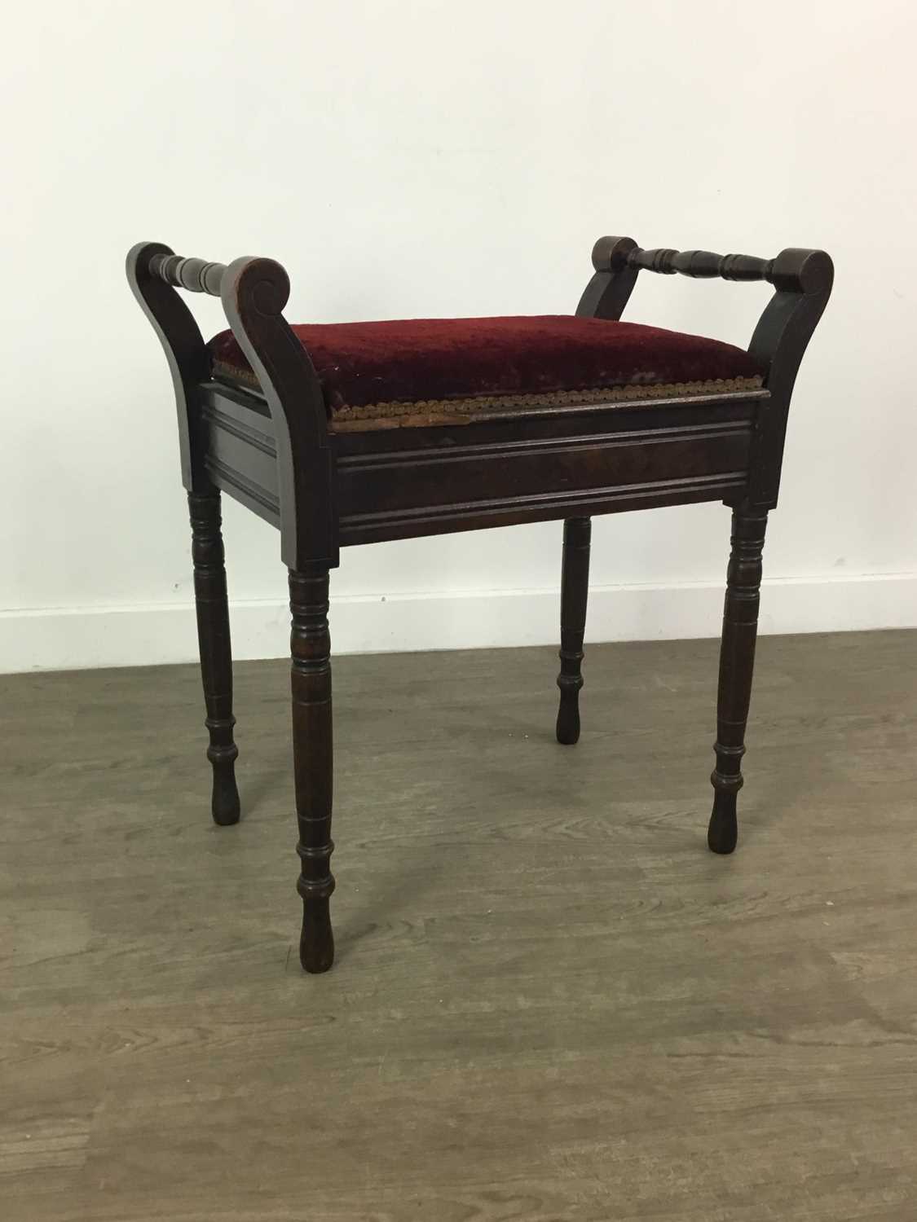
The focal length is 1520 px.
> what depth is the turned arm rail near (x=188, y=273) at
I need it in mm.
Approx. 1439 mm
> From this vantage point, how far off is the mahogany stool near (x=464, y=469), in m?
Approx. 1.451 m
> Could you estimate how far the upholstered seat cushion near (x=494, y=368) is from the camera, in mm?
Approx. 1428 mm
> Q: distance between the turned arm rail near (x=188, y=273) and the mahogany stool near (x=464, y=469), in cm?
Approx. 32.1 cm
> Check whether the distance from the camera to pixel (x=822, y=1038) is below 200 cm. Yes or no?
Yes
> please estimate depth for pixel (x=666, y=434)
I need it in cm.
Approx. 155.3 cm
